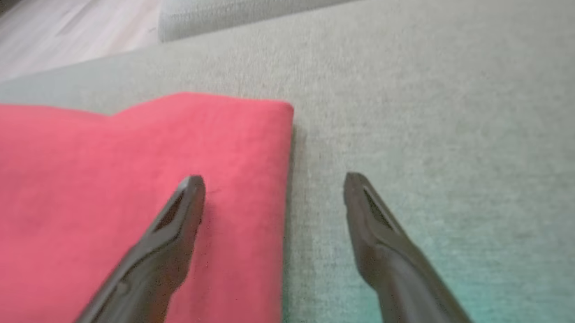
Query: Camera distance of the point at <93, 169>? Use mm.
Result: 118 millimetres.
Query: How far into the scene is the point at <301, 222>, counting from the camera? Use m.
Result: 0.133 metres.
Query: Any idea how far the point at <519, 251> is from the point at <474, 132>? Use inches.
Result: 2.1 inches.
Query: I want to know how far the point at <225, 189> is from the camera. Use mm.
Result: 118 millimetres.
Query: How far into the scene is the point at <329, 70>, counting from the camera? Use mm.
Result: 199 millimetres.
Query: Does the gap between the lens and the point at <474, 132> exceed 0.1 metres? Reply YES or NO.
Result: YES.
